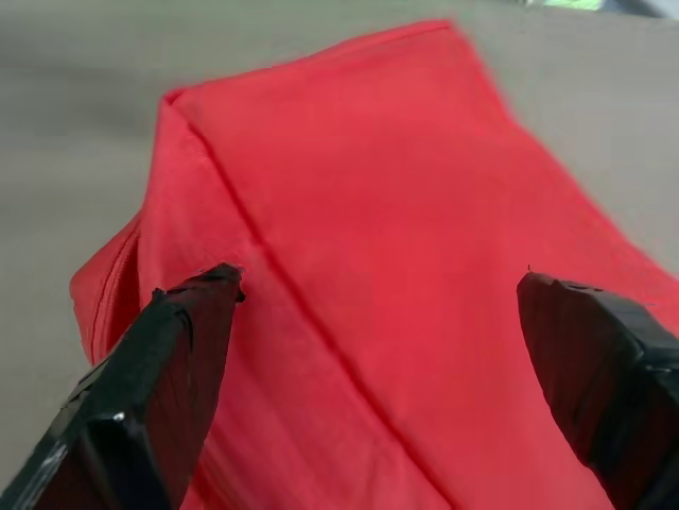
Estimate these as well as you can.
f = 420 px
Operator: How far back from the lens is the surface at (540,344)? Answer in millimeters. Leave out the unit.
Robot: 92
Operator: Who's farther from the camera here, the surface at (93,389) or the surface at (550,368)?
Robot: surface at (550,368)
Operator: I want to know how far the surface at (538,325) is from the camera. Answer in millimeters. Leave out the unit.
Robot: 94
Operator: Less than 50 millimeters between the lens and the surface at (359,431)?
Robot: no
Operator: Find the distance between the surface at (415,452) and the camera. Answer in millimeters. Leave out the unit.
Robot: 102
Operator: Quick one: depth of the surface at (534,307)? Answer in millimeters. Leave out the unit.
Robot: 96
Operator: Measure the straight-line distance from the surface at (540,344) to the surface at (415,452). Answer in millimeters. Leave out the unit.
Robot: 40
